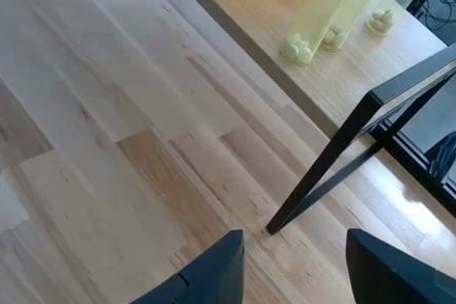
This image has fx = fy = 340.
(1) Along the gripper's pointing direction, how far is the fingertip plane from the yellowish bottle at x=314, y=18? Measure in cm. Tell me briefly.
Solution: About 18.3 centimetres.
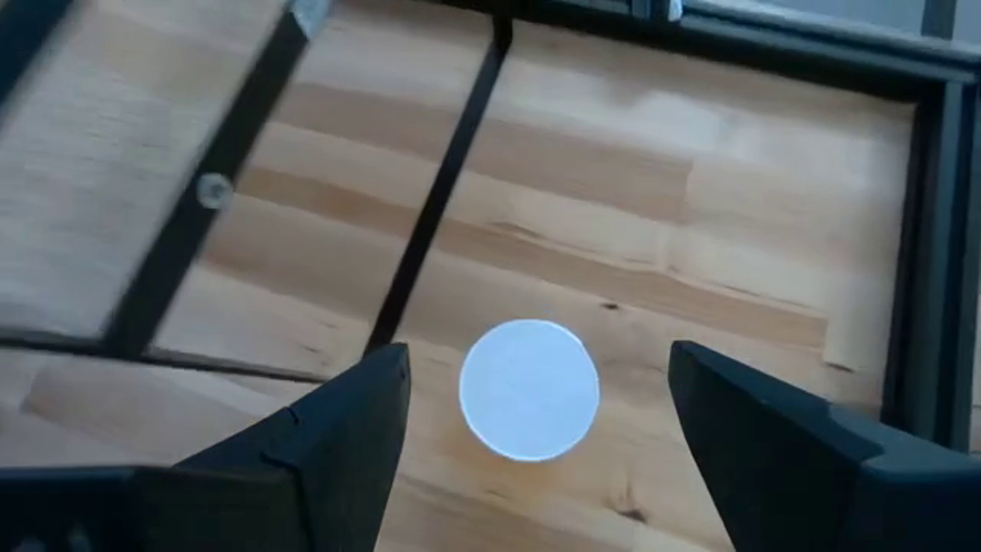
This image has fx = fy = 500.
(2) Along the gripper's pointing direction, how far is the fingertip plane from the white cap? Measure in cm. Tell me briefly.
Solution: About 3.9 centimetres.
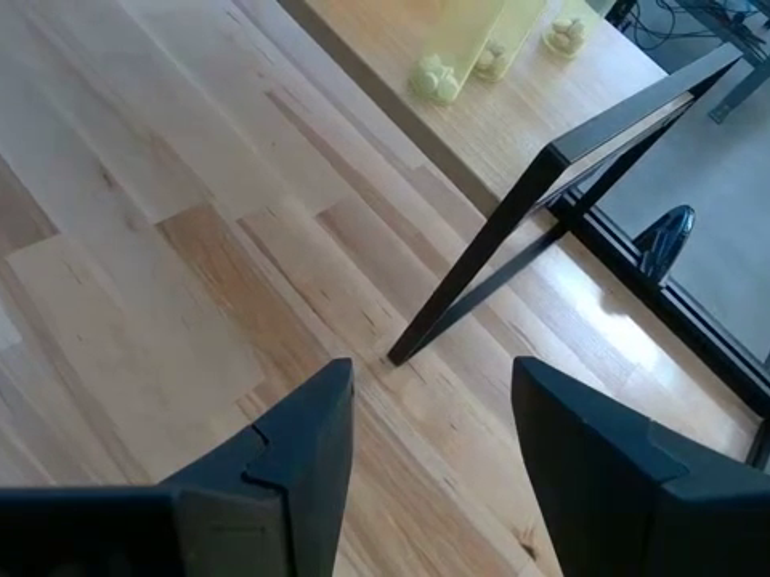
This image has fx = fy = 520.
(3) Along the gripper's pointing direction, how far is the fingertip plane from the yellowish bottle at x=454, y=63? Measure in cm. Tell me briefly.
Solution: About 15.9 centimetres.
